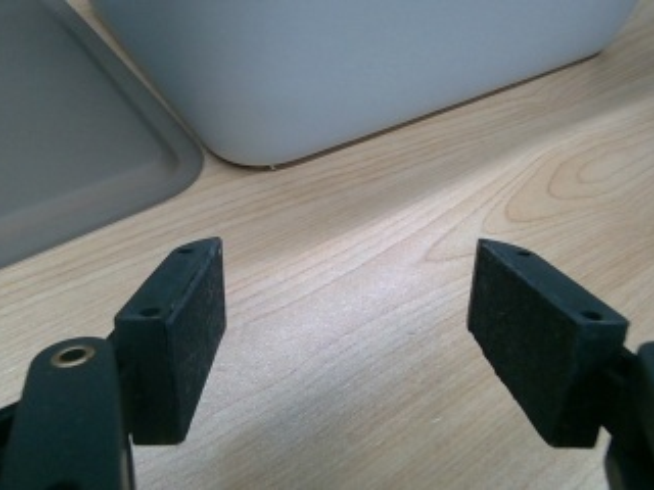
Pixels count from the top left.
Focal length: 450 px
Operator: Camera distance of the tray wall located at (364, 62)?
Robot: 6.9 inches
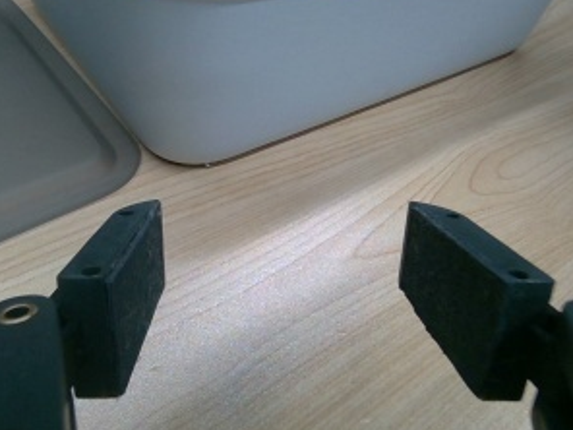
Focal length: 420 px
Operator: Camera distance of the surface at (258, 237)?
Robot: 6.6 inches
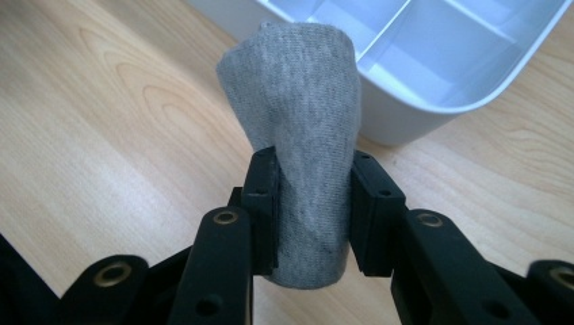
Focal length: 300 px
Operator: Camera distance of the rolled grey cloth located at (298, 142)?
Robot: 3.3 inches
